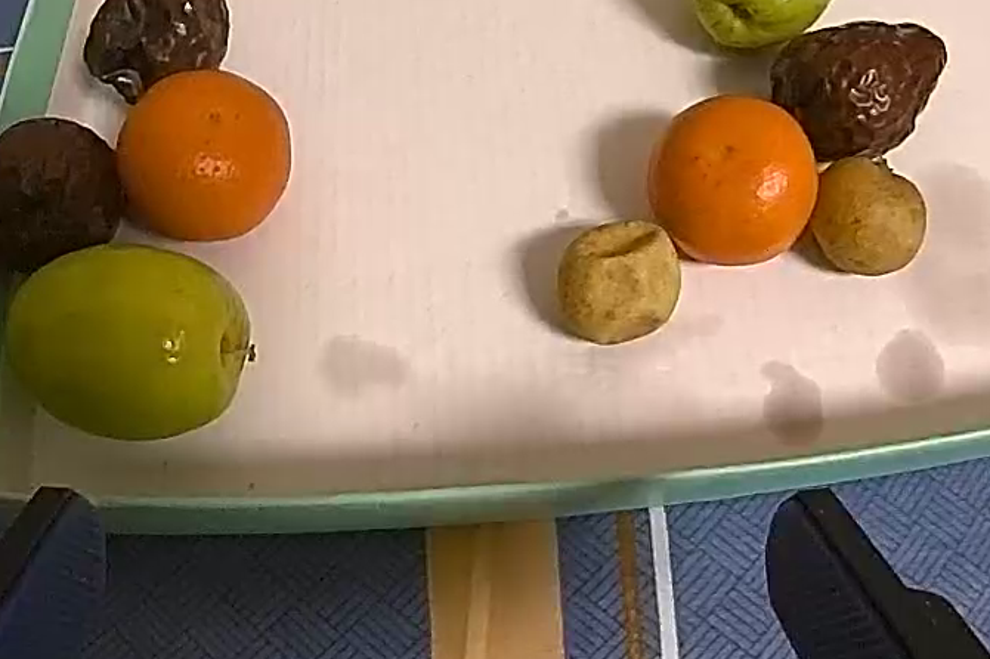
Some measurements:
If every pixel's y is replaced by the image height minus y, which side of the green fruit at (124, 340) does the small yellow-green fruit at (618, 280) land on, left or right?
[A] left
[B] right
B
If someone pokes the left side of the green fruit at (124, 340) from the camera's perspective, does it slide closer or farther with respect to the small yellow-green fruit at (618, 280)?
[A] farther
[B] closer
B
